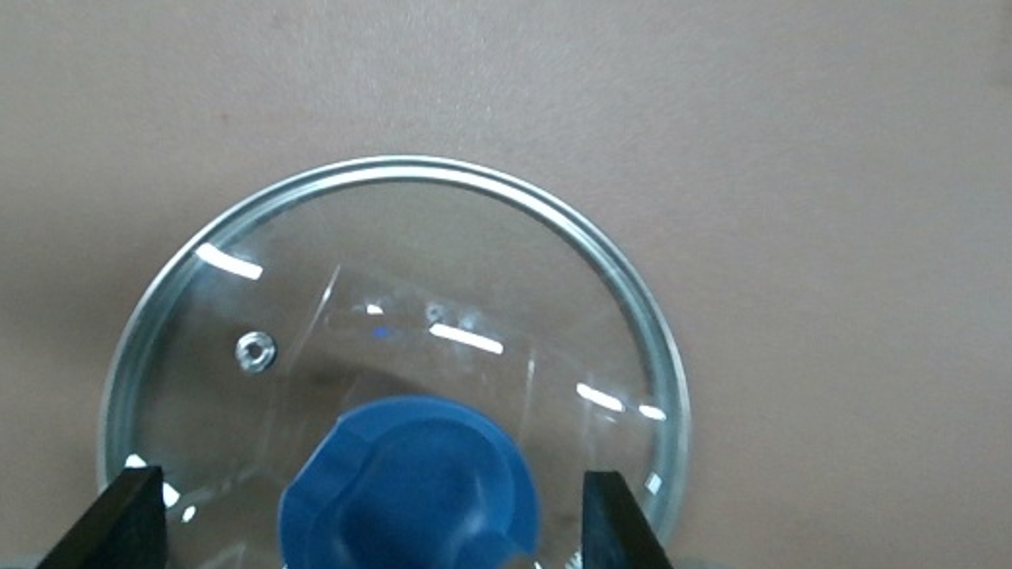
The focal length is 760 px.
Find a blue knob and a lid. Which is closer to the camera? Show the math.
Blue knob: at (410, 505), depth ≈ 17.5 cm
Lid: at (375, 284), depth ≈ 22.2 cm
Depths: 17.5 < 22.2
Closer: blue knob
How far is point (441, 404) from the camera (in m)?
0.181
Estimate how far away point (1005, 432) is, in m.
0.244
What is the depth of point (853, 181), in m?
0.236
